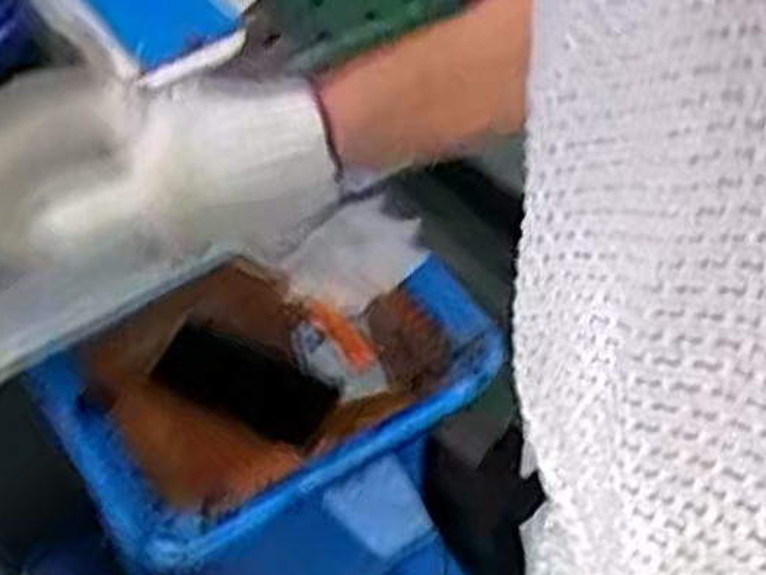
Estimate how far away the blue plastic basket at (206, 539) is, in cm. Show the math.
Edge pixels: (86, 487), (455, 281)
Actual size ~ 37.8 cm
Size in the image = sqrt((455 - 86)**2 + (487 - 281)**2) = 423 px
Focal length ~ 1050 px
Distance from the camera = focal length * actual size / size in the image = 1050 * 37.8 / 423 = 93.8 cm
